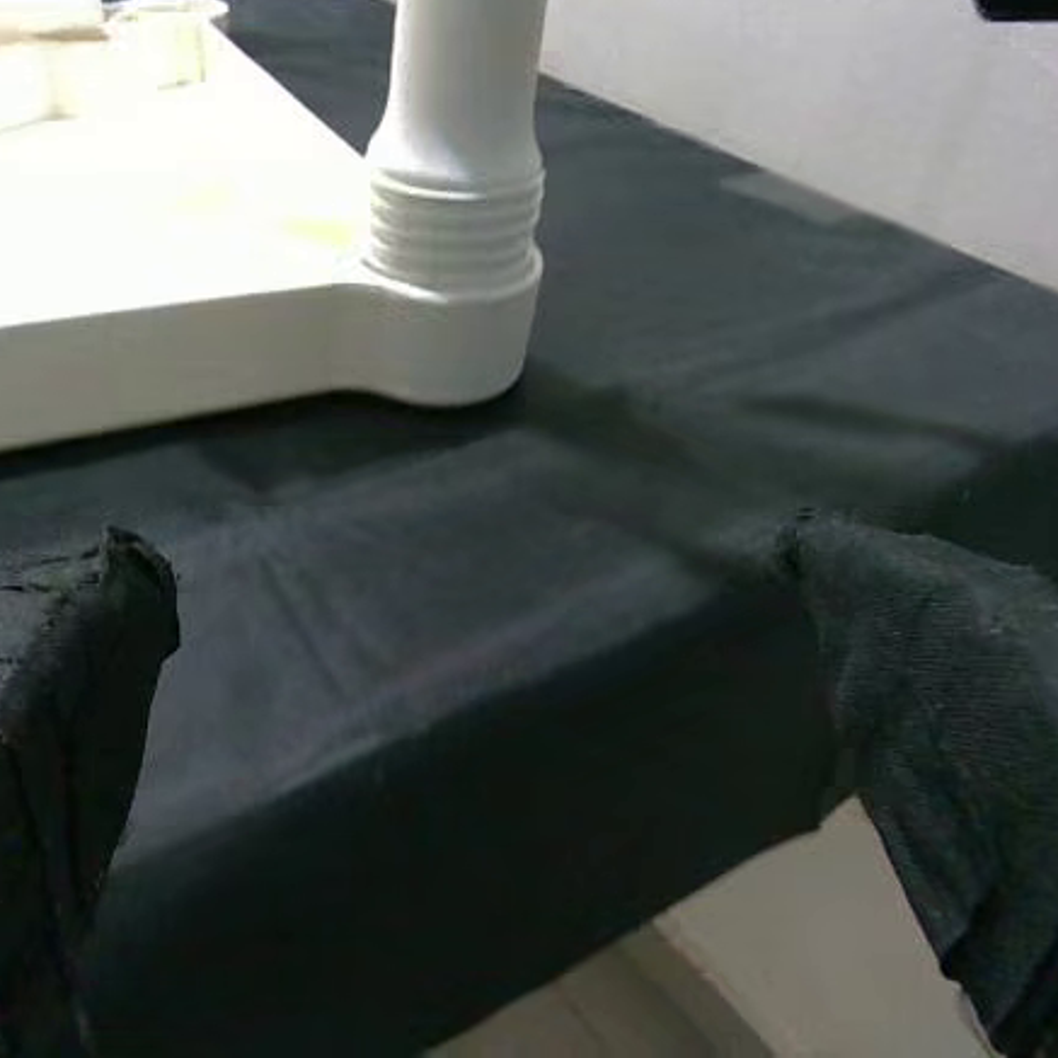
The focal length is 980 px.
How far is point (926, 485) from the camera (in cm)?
28.3
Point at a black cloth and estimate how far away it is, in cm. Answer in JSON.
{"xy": [487, 700], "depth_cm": 21.1}
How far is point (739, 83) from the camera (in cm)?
57.0
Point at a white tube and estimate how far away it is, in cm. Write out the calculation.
Location: (453, 161)
Opposite edges: (391, 89), (534, 97)
Span in pixels = √((534 − 391)² + (97 − 89)²) = 143 px
Actual span ≈ 4.0 cm
Distance from the camera = focal length × actual span ÷ span in pixels = 980 × 4.0 ÷ 143 = 27.4 cm
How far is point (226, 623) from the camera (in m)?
0.221
